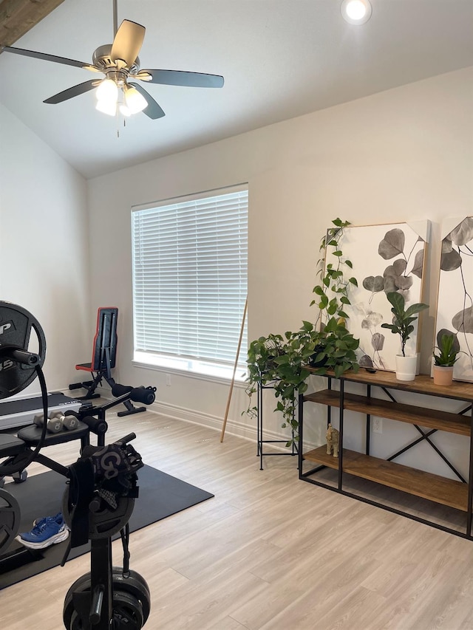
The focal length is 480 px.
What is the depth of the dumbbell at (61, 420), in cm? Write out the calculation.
Opposite edges: (47, 422), (79, 422)
Real size parallel to the image plane ≈ 17.2 cm
Size in pixels = 79 − 47 = 32 px
Depth = focal length × real size / size in pixels = 480 × 17.2 / 32 = 258.0 cm
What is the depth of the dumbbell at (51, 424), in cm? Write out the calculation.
Opposite edges: (33, 422), (63, 425)
Real size parallel to the image plane ≈ 16.2 cm
Size in pixels = √((63 − 33)² + (425 − 422)²) = 30 px
Depth = focal length × real size / size in pixels = 480 × 16.2 / 30 = 259.2 cm
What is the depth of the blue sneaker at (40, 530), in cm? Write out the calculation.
Opposite edges: (17, 541), (65, 523)
Real size parallel to the image plane ≈ 27.1 cm
Size in pixels = √((65 − 17)² + (541 − 523)²) = 51 px
Depth = focal length × real size / size in pixels = 480 × 27.1 / 51 = 255.1 cm
